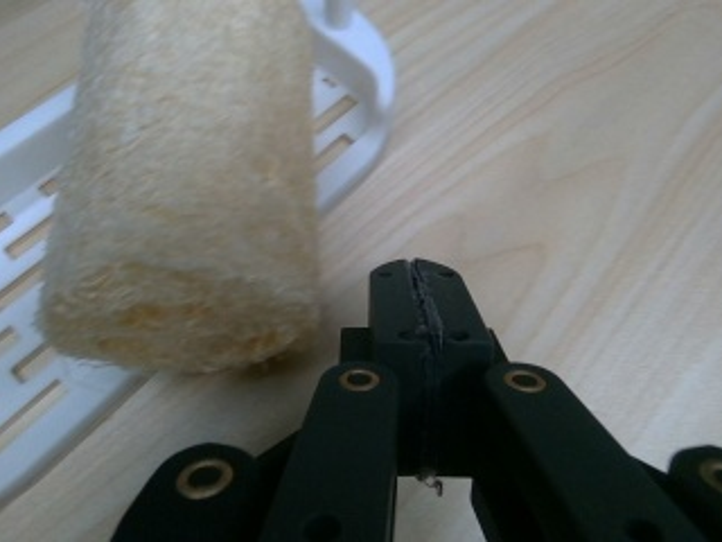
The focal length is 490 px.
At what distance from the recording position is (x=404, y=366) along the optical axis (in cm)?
7.7

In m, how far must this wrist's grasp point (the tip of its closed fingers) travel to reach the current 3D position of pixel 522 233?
0.044

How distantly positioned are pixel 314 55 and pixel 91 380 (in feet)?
0.346

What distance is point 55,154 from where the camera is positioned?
0.420ft

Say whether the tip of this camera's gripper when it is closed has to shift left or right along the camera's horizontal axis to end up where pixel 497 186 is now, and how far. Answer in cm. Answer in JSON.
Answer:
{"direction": "right", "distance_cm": 2.8}

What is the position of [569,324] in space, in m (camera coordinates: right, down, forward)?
(0.054, 0.014, 0.126)

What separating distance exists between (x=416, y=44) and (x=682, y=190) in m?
0.093

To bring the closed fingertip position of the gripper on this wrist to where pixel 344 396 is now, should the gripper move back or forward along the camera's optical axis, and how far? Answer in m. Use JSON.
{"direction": "back", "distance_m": 0.046}

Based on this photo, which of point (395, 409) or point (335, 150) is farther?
point (335, 150)

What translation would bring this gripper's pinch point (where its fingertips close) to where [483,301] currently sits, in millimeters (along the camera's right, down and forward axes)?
(21, 0, 14)

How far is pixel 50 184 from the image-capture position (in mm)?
130

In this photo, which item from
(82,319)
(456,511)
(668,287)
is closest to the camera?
(82,319)

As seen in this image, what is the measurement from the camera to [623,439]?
117mm

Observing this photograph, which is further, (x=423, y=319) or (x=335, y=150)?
(x=335, y=150)

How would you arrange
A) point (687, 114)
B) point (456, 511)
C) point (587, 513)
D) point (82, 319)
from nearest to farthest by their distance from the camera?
point (587, 513), point (82, 319), point (456, 511), point (687, 114)

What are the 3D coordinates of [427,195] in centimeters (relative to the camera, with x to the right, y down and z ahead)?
(1.9, -2.1, 13.7)

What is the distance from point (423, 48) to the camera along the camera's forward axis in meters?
0.157

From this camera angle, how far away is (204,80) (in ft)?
0.283

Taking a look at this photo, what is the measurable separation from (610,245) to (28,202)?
156 millimetres

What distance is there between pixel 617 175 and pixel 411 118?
63 millimetres

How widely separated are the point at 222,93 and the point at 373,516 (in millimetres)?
72

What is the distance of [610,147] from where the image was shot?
0.147 metres

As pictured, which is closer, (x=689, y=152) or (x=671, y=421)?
(x=671, y=421)

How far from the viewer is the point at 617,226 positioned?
0.452 feet

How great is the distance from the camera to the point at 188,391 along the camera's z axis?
115 millimetres

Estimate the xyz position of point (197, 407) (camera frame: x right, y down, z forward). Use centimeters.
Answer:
(-3.8, 3.2, 11.3)

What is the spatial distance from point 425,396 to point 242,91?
0.203 feet
